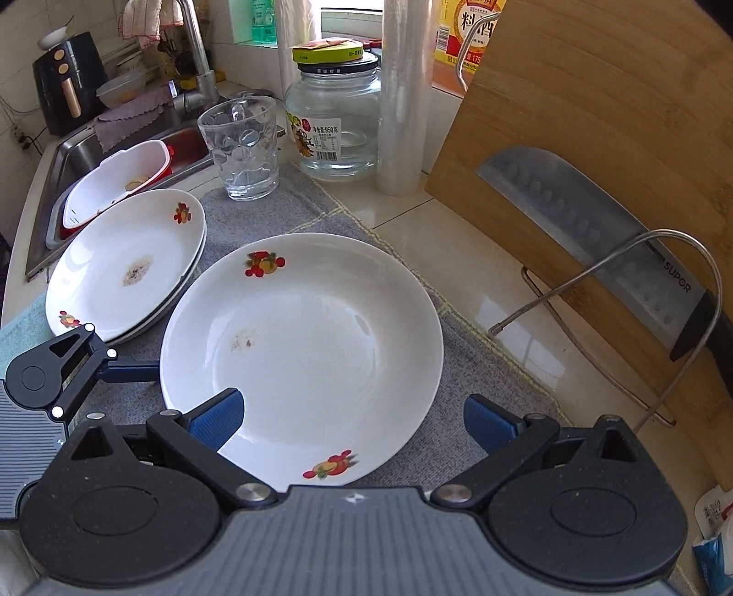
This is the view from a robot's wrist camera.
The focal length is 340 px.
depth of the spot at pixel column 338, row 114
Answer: roughly 29.7 centimeters
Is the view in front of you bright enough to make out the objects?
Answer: Yes, the scene is well lit and the objects are easy to make out.
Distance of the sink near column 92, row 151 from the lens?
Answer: roughly 64.7 centimeters
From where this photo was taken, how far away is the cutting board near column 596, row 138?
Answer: roughly 14.9 centimeters
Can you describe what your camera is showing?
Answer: I see a kitchen counter with white plates on a grey cloth, a clear glass, a jar, a sink and a large knife against a wooden board, with my gripper in the foreground.
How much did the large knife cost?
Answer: I can't tell its price.
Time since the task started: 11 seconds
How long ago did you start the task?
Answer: 11 seconds ago
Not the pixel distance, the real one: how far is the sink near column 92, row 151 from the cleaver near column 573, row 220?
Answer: roughly 104.8 centimeters
